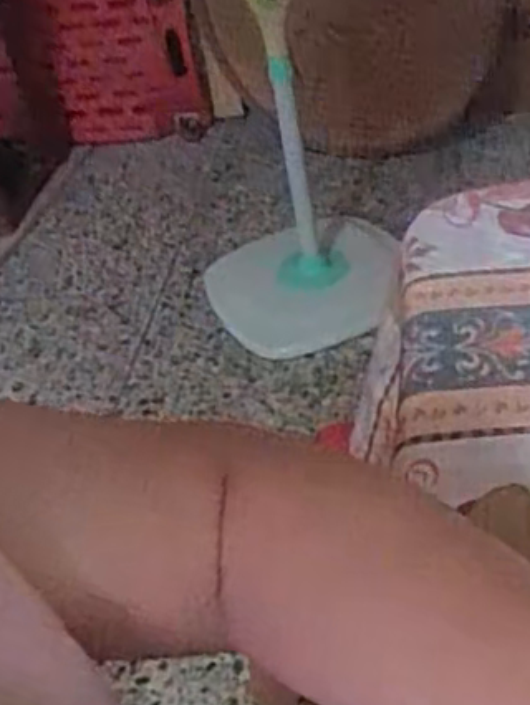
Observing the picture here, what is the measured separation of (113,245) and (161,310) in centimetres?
29.0

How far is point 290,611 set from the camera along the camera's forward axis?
31.5 cm

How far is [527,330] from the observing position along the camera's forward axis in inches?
18.49

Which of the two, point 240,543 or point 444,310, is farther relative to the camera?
point 444,310

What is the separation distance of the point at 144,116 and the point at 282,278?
98.8 centimetres

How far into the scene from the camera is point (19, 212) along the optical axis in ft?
7.638

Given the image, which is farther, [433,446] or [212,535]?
[433,446]

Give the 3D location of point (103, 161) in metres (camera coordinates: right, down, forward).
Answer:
(-0.436, -0.528, 2.630)

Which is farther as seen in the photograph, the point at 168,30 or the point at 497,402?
the point at 168,30

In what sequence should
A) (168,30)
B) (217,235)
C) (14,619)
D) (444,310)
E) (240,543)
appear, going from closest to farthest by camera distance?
(14,619) → (240,543) → (444,310) → (217,235) → (168,30)

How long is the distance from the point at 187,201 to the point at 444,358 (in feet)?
6.412

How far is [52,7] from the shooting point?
8.543 feet

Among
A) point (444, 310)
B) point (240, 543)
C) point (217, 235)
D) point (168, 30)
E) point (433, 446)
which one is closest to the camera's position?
point (240, 543)

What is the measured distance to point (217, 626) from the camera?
1.082 ft

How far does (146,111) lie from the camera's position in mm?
2620

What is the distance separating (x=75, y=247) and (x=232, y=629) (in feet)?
6.565

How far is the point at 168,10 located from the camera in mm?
2510

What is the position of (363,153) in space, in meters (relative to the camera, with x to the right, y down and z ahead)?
(0.265, -0.535, 2.483)

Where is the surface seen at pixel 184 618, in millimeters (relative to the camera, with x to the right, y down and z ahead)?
(-26, 89, 330)

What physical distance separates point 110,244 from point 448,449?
73.86 inches

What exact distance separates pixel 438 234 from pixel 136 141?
2178mm

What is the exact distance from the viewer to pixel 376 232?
190.9 centimetres

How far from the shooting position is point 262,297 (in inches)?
74.99
